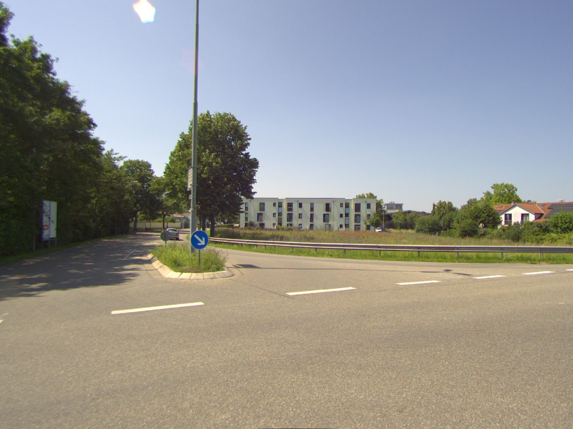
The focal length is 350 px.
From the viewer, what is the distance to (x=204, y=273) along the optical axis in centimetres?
1053

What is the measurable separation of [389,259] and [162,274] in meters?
10.2

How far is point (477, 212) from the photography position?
206 feet

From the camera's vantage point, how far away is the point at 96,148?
27592mm

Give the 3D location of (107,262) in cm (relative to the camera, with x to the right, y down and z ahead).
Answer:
(-709, 183, 1421)

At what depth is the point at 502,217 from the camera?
67.8 metres

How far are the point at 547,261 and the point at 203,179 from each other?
3311cm

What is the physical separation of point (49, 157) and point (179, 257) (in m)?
20.0

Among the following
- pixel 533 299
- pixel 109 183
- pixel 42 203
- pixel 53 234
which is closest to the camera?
pixel 533 299

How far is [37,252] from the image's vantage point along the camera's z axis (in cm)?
2007

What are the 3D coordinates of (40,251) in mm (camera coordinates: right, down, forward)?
(-14241, 2075, 20946)

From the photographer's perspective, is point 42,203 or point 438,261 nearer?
point 438,261

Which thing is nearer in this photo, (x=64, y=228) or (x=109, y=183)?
(x=64, y=228)

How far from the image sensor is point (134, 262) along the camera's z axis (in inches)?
540

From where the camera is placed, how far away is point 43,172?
29.1 metres

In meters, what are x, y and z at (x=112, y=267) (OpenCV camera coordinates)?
(-5.94, 1.76, 12.29)

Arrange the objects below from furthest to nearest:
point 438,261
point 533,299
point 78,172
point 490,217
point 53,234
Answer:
point 490,217, point 78,172, point 53,234, point 438,261, point 533,299

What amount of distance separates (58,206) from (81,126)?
8.00 m

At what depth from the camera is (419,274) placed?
34.5 ft

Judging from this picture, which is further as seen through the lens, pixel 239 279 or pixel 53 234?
pixel 53 234

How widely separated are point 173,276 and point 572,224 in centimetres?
5792

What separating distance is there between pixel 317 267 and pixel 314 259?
3.16 meters

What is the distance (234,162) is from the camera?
144 feet
